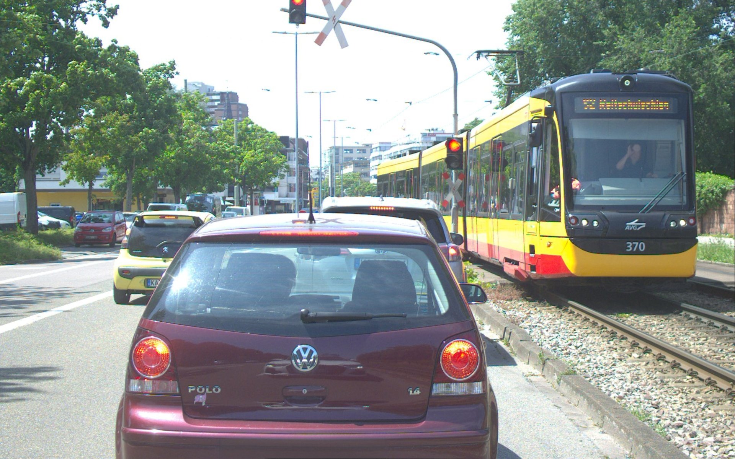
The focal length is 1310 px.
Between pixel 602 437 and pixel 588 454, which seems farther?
pixel 602 437

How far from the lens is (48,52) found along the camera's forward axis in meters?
50.7

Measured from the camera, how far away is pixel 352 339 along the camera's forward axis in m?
5.21

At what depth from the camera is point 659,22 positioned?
68.8m

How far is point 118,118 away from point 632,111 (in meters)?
45.6

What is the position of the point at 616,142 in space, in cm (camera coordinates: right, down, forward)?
(383, -125, 2001)

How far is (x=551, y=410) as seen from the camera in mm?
10183

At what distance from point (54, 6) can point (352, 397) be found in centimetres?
4768

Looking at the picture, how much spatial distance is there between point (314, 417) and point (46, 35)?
45.3 meters

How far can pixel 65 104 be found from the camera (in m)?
51.7

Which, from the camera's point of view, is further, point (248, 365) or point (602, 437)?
point (602, 437)

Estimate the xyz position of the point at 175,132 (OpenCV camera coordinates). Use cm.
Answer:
(-1062, -516, 7341)

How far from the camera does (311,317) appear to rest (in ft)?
18.3

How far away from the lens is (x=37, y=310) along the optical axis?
19062mm

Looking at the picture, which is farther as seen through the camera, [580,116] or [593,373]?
[580,116]

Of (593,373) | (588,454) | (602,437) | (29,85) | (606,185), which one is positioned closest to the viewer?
(588,454)

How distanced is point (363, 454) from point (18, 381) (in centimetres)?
681

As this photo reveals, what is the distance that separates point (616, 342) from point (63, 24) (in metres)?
39.7

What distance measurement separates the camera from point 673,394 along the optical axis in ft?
36.0

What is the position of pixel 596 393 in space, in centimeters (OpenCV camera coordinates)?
(181, 130, 1021)

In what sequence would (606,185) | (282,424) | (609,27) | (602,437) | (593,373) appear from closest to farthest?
(282,424)
(602,437)
(593,373)
(606,185)
(609,27)

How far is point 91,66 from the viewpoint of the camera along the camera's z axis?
158 feet

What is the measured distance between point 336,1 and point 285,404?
25.5 m
